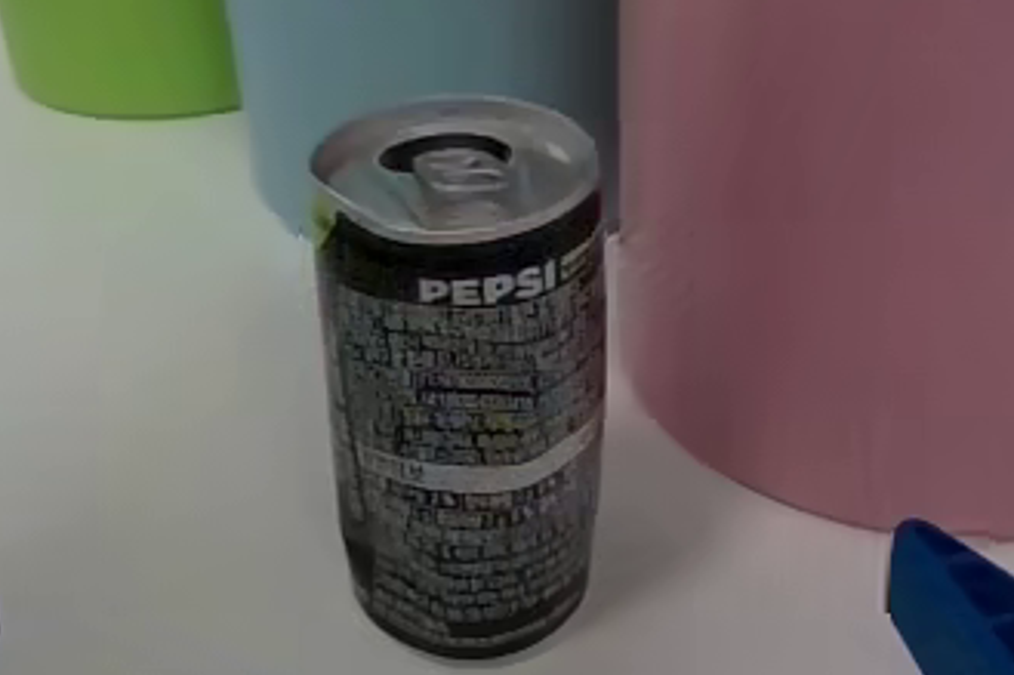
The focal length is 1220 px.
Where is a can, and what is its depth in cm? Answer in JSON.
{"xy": [457, 374], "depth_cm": 21.4}
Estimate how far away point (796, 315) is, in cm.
25.9
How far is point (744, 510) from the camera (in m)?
0.283
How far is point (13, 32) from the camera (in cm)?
49.1
